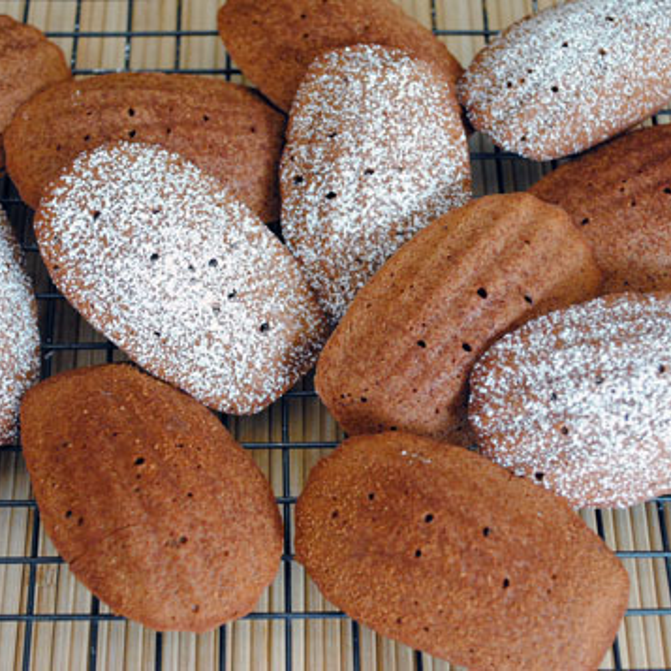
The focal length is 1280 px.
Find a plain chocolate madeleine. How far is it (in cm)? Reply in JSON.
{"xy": [457, 557], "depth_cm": 26.3}
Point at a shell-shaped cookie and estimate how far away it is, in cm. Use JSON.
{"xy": [636, 395], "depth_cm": 27.3}
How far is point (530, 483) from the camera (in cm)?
27.7
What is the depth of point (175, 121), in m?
0.31
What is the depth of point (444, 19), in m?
0.36
